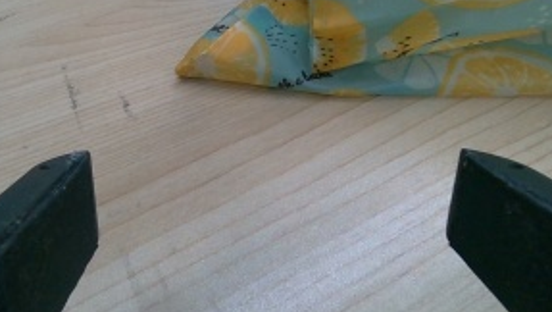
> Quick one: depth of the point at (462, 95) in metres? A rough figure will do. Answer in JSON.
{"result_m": 0.19}
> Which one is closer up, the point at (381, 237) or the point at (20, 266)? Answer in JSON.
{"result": "point at (20, 266)"}
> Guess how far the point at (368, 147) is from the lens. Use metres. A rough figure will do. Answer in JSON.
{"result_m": 0.17}
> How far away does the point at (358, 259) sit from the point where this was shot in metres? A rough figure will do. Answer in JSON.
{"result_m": 0.15}
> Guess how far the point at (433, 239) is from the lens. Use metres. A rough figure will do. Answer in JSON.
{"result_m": 0.15}
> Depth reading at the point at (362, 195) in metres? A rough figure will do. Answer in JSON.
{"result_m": 0.16}
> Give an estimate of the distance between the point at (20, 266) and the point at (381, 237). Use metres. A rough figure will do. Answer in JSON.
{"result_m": 0.12}
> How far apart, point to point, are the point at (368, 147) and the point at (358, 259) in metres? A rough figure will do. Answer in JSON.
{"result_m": 0.05}
